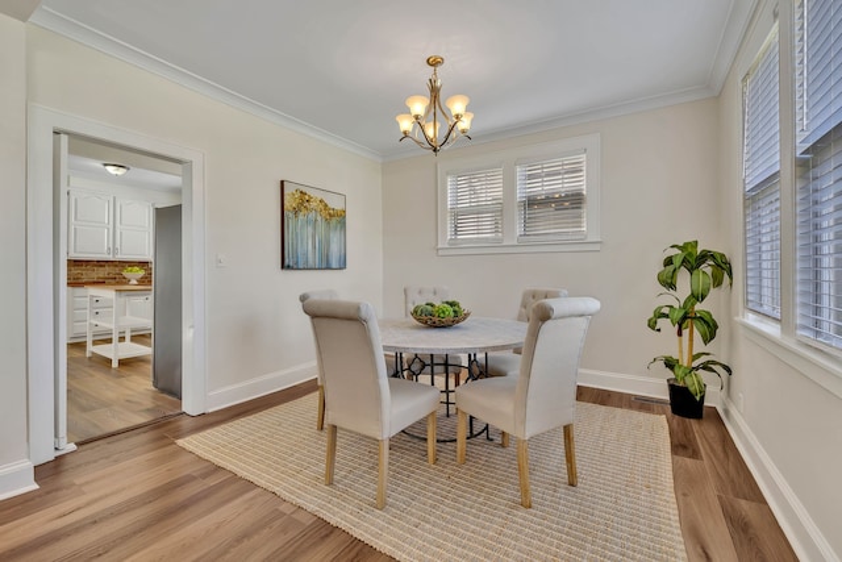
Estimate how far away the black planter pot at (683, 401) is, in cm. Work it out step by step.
Edges: (675, 379), (675, 415)
Actual span ≈ 26.6 cm
Apparent span = 415 - 379 = 36 px
Focal length ≈ 380 px
Depth = focal length * actual span / apparent span = 380 * 26.6 / 36 = 280.8 cm
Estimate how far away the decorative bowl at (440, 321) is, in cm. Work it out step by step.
Edges: (412, 318), (470, 313)
Actual span ≈ 36.7 cm
Apparent span = sqrt((470 - 412)^2 + (318 - 313)^2) = 58 px
Depth = focal length * actual span / apparent span = 380 * 36.7 / 58 = 240.4 cm
